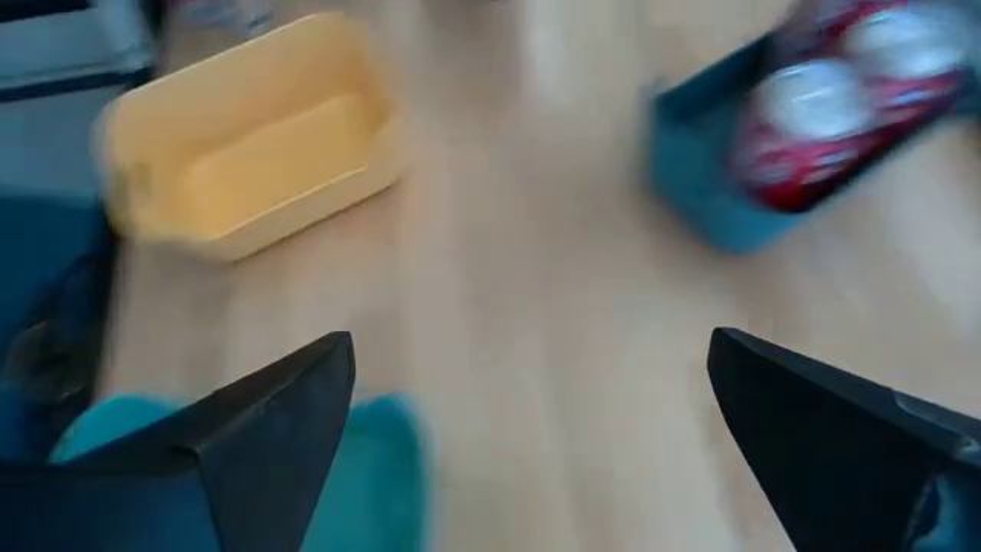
For the gripper to line up with the tray at <250, 140>, what vertical move in the gripper's frame is needed? (in cm) Return JSON. Positive means up.
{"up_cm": 1.2}
State the gripper-frame displacement from the fingertips to the red Coca-Cola can at <805, 137>. (in cm) Return JSON. Count right and up and forward as positive.
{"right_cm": 16.2, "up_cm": 3.1, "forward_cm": 18.4}
How much reach is still needed along the approach axis to get level with the tray at <250, 140>? (in cm) Return JSON.
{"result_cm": 36.9}
From the wrist camera, does the tray at <250, 140> show up left or right of the gripper? Return JSON.
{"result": "left"}
